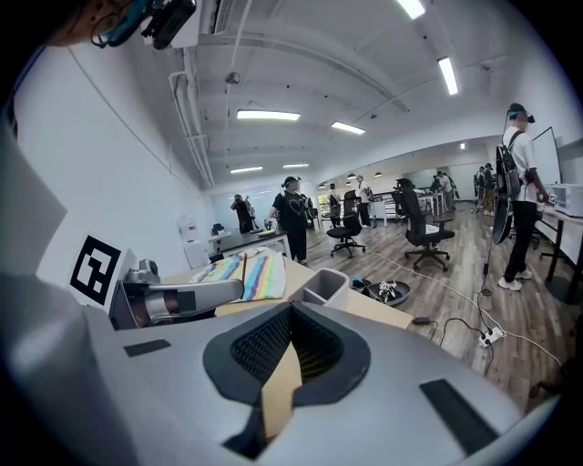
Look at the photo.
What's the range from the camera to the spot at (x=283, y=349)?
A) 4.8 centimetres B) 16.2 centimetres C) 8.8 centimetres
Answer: C)
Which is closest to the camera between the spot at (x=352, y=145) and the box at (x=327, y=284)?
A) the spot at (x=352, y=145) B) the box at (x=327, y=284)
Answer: B)
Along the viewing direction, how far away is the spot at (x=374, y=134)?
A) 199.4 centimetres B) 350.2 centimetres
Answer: B)
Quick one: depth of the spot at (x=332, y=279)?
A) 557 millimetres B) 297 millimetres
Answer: B)
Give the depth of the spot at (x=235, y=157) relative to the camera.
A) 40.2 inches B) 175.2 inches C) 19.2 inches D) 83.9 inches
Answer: B)
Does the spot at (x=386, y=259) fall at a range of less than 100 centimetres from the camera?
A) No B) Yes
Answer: A)
